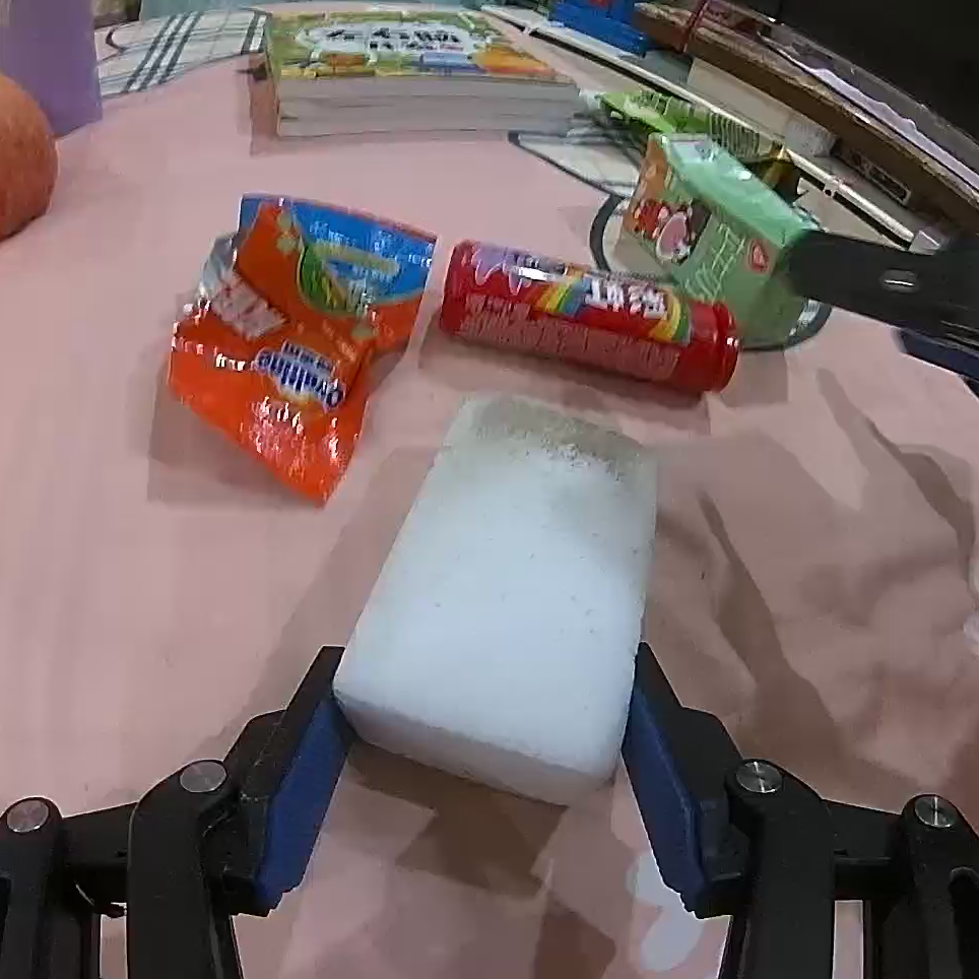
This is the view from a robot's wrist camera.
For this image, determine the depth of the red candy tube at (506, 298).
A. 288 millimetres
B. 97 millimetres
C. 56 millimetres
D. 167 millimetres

D

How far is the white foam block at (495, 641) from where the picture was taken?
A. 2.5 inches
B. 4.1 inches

B

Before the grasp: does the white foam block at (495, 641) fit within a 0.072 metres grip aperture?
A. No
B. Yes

B

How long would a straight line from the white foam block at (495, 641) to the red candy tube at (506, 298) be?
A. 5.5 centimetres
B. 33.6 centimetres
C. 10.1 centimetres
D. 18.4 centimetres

C

